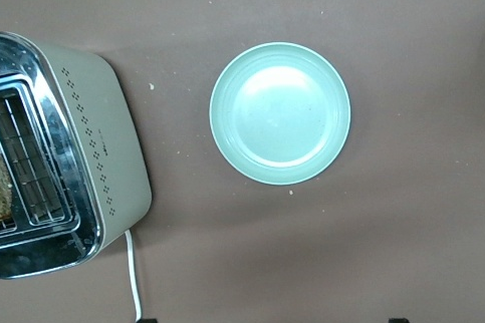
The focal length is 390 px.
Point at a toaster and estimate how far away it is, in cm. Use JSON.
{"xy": [51, 109], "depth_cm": 38.5}
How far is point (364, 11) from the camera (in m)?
0.55
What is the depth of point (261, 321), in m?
0.64
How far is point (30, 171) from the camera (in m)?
0.41
